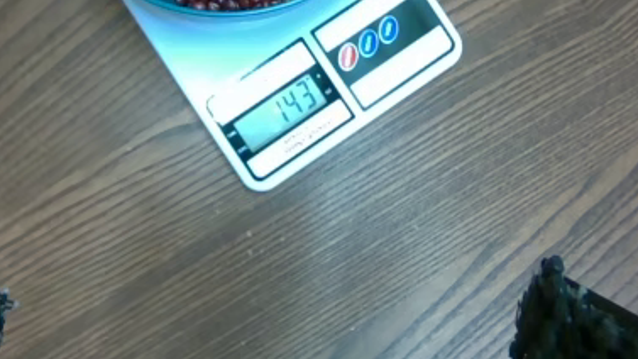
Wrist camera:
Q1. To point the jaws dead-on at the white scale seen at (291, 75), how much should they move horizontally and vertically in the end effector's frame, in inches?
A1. 0.5 in to the right, 2.0 in down

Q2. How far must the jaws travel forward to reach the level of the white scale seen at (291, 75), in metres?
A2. around 0.219 m

